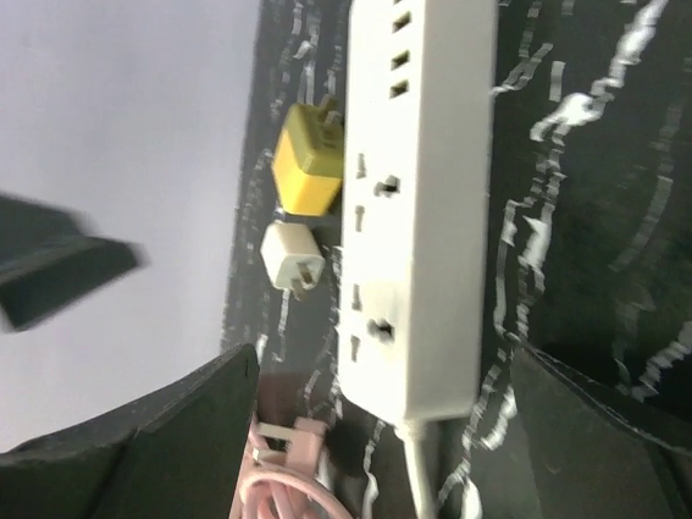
With fake shallow focus locked on the nearest part of the scene, which of the yellow plug at pixel [308, 159] or the white power strip would look softer?
the yellow plug
Would the yellow plug at pixel [308, 159] need a longer hook than the white power strip to pull it in to the camera?
yes
Using only one horizontal arrow key, which one, left or right, walks a crosshair from the yellow plug at pixel [308, 159] onto the white power strip?
right
If the white power strip were mistakenly moved to exactly where the yellow plug at pixel [308, 159] is, would it shift to the right or left?
left
